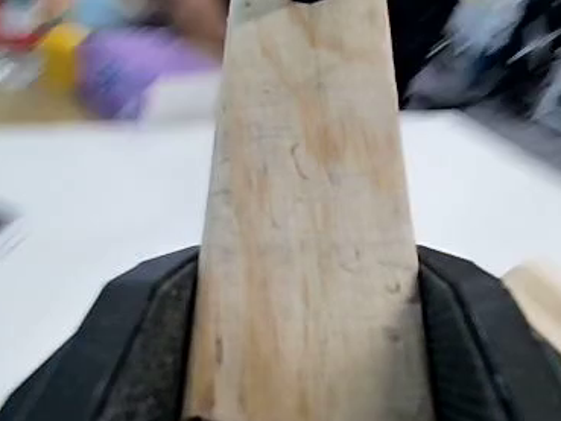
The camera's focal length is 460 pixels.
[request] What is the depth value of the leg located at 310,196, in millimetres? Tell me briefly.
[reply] Close to 90 mm.
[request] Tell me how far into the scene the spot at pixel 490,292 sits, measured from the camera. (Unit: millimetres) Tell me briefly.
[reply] Roughly 69 mm.
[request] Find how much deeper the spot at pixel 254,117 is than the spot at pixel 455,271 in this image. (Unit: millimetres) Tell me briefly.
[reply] The gap is 23 mm.
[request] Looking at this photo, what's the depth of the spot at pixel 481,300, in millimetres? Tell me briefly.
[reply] It's roughly 66 mm from the lens.
